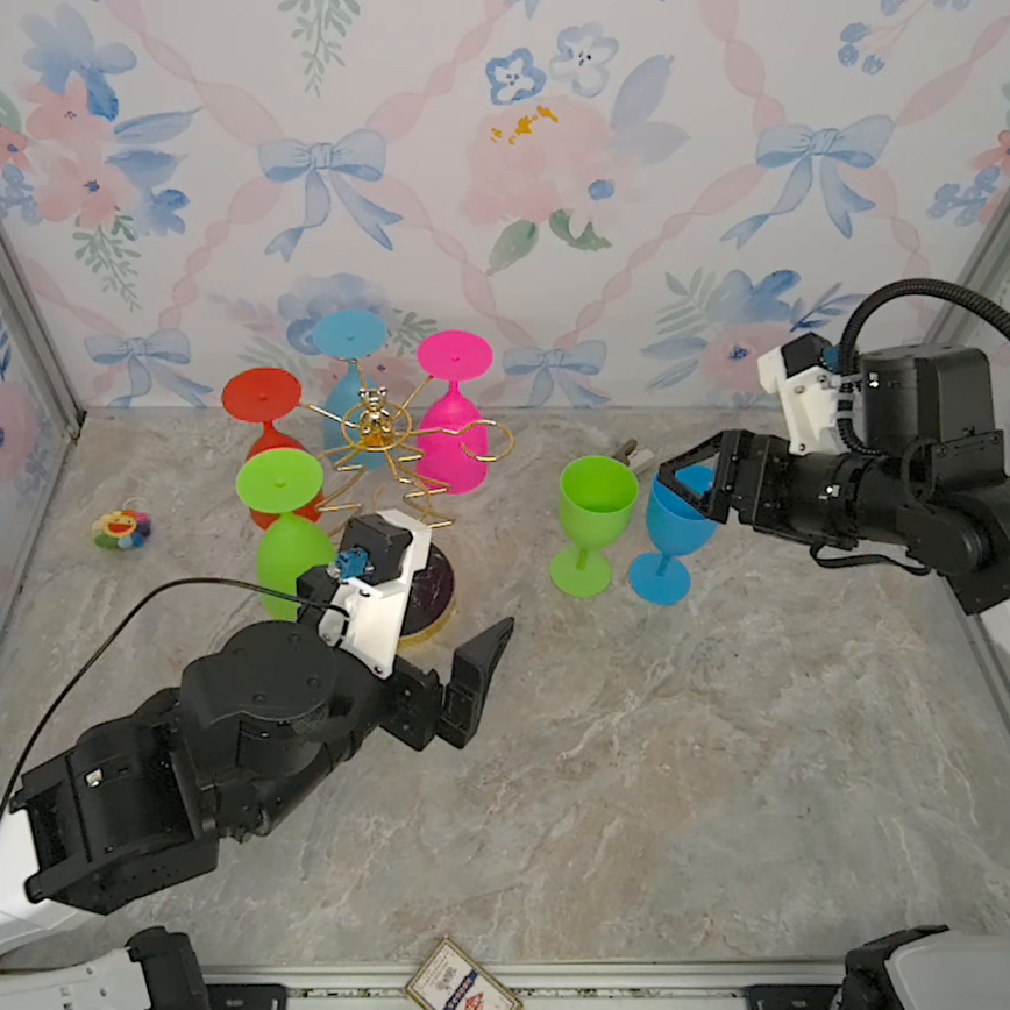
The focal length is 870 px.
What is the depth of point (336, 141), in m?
0.972
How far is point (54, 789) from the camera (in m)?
0.435
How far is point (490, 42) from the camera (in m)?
0.887
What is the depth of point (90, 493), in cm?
114.1
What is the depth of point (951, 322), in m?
1.118
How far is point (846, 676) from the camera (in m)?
0.980
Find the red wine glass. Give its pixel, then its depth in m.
(265, 395), 0.827 m
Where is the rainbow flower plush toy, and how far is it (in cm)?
(118, 528), 108.5 cm
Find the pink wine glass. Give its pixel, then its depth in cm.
(453, 431), 81.3 cm
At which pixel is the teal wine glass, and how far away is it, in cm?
(349, 336), 88.1 cm
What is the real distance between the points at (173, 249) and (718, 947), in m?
0.968
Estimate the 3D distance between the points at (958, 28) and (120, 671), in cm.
111.0
